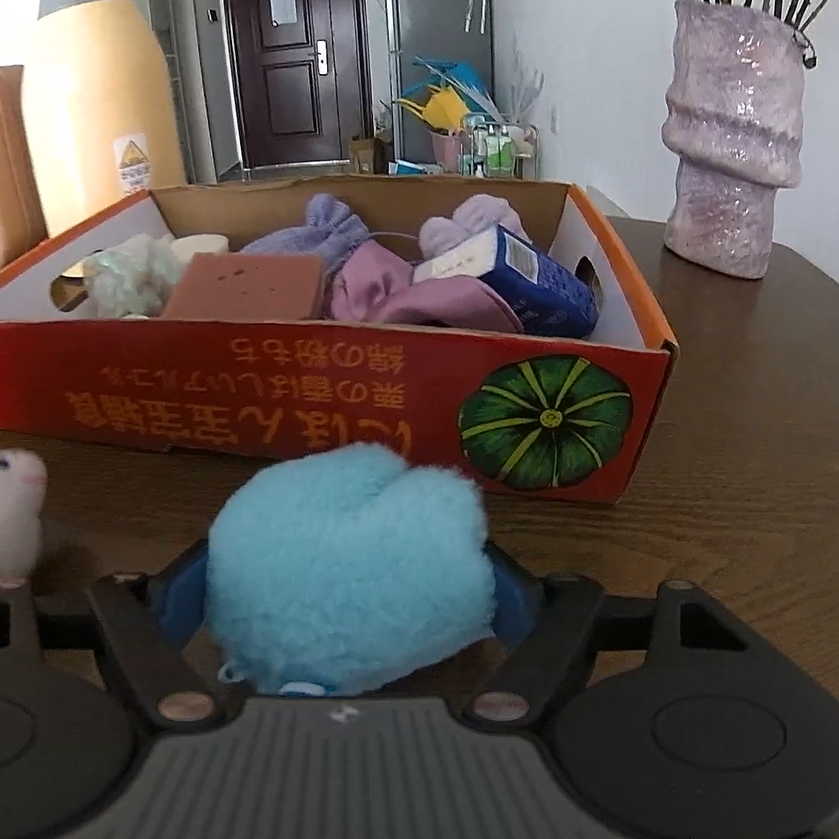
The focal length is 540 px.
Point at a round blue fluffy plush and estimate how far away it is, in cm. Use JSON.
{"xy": [351, 574], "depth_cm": 12.1}
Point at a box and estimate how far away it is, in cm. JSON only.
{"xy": [551, 418], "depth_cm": 16.9}
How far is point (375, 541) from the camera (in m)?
0.125
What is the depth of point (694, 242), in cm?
38.2
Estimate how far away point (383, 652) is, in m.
0.115
